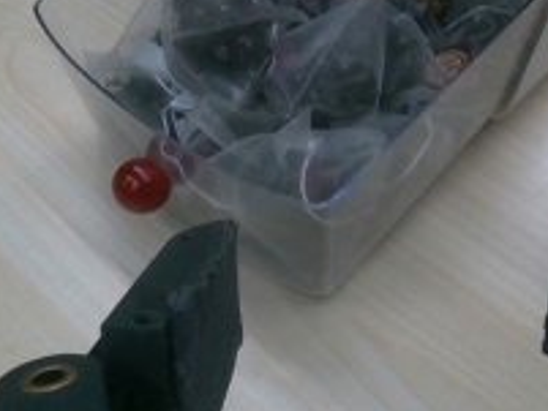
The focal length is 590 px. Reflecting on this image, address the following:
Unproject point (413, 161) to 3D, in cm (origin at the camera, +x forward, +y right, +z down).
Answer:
(18.3, 4.4, -1.4)

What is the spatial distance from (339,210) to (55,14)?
116 millimetres

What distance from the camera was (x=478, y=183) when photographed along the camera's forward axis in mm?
238

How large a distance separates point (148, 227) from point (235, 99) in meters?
0.062

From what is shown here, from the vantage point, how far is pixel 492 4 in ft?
0.712

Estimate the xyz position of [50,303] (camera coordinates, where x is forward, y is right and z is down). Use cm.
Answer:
(19.8, -7.1, 3.2)

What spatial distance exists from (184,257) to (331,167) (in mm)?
86

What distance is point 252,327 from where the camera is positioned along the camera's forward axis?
0.194 metres

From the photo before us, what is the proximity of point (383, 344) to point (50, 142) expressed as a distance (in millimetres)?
150

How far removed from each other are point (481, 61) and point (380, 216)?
0.057 m

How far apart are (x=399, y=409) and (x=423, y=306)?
0.039 meters

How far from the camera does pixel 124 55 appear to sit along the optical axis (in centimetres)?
21.8

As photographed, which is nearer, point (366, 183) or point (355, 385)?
point (366, 183)

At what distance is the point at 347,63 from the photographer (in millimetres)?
187

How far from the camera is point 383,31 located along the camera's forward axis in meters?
0.188

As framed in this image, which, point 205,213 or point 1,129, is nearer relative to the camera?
point 205,213

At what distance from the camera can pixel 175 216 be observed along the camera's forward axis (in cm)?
21.6

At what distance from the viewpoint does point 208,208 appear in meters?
0.188

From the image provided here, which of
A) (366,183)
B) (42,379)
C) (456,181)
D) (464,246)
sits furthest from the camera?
(456,181)

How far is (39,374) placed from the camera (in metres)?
0.068

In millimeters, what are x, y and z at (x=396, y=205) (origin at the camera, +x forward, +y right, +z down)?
(196, 42, 0)

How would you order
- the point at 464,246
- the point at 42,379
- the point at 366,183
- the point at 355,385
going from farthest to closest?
the point at 464,246 > the point at 355,385 > the point at 366,183 > the point at 42,379

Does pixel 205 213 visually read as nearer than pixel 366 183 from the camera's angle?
No
